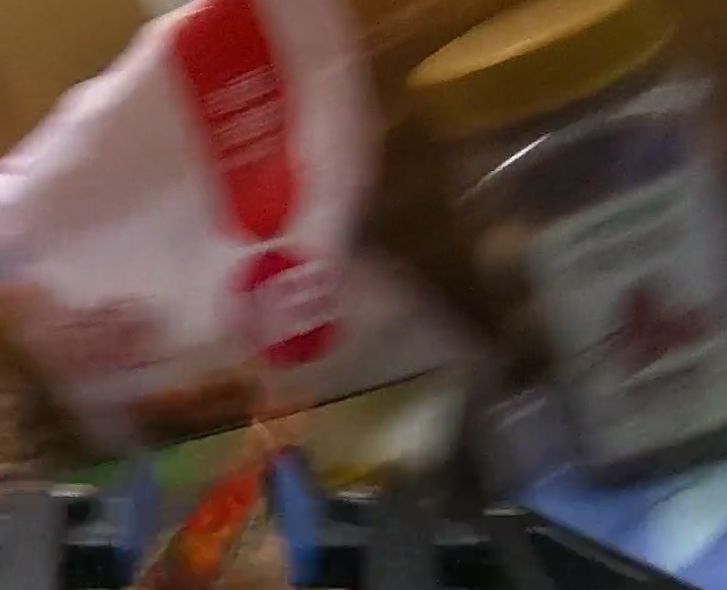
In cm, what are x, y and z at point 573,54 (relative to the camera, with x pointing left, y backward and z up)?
(-6.6, -18.6, 7.0)

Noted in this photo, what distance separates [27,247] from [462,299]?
19.1 cm

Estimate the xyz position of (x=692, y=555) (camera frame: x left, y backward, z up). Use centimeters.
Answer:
(-11.1, -18.9, -8.1)

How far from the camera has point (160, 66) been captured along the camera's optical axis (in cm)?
24.3

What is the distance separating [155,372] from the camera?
0.887 ft

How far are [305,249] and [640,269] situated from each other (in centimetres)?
11.7

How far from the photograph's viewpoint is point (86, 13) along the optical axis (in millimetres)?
288

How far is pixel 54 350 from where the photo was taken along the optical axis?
296mm

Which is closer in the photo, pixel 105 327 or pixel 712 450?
pixel 712 450

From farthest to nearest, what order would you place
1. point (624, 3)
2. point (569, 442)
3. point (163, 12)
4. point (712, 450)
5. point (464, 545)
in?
point (163, 12), point (569, 442), point (712, 450), point (624, 3), point (464, 545)

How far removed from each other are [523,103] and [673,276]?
0.07 m

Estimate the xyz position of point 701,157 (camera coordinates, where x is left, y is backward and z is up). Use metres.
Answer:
(-0.108, -0.188, 0.042)

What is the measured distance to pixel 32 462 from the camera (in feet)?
1.12

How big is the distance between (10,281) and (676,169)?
287 mm

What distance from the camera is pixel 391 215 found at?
259mm

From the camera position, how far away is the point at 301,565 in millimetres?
89

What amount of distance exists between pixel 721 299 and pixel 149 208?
21.8 centimetres

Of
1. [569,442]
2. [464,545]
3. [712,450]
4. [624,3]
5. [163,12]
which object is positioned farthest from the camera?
[163,12]

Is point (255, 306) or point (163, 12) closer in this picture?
point (255, 306)

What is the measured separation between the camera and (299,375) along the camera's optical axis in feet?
0.82

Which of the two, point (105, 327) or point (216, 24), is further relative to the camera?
point (105, 327)

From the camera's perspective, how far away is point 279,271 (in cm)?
24.4

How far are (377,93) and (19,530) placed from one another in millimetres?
223
